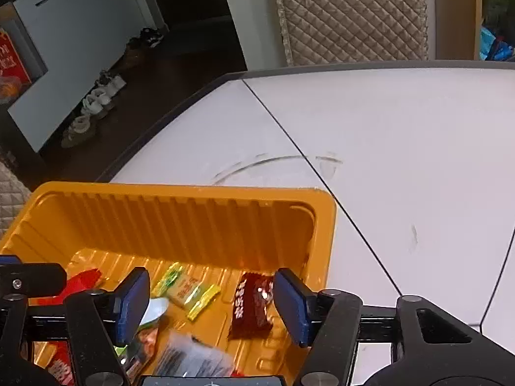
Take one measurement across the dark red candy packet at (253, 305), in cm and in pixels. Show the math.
Physical size ≈ 2.5 cm
Endpoints: (232, 305), (268, 306)
Size in pixels = sqrt((268 - 232)^2 + (306 - 305)^2) = 36 px
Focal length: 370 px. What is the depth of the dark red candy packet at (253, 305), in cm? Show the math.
Depth = focal length * physical size / size in pixels = 370 * 2.5 / 36 = 25.7 cm
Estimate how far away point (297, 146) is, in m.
0.365
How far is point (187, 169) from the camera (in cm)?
39.2
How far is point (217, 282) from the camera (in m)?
0.278
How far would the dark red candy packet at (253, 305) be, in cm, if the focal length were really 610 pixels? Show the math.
Depth = focal length * physical size / size in pixels = 610 * 2.5 / 36 = 42.4 cm
